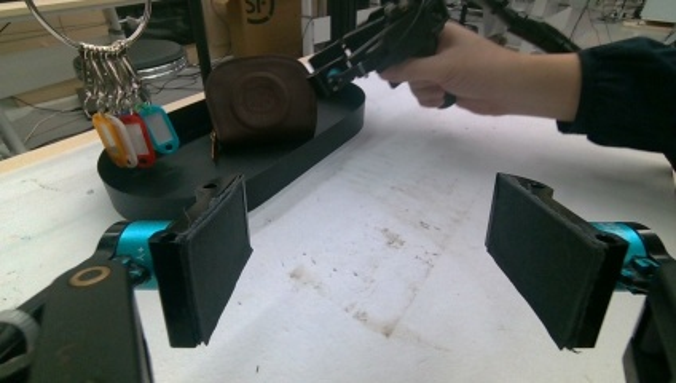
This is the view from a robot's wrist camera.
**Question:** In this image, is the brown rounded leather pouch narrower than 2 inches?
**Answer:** no

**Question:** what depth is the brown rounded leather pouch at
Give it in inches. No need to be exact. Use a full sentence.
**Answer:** The brown rounded leather pouch is at a depth of 13 inches.

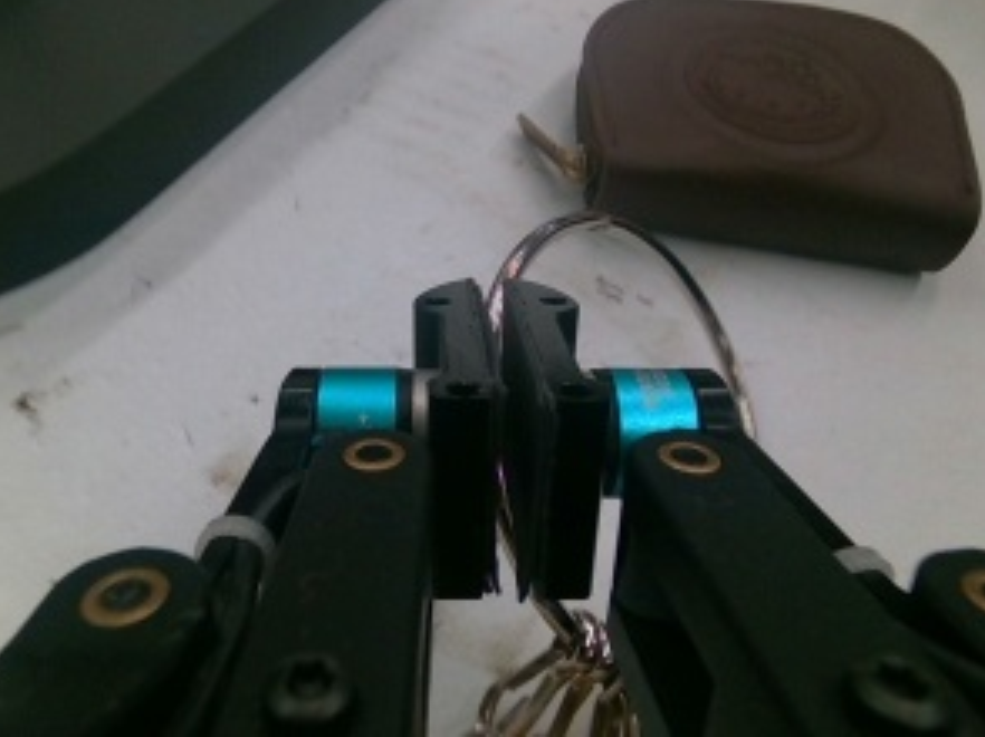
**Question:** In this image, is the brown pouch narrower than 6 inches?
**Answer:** yes

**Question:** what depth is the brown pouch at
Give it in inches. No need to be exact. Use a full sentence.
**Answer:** The brown pouch is at a depth of 7 inches.

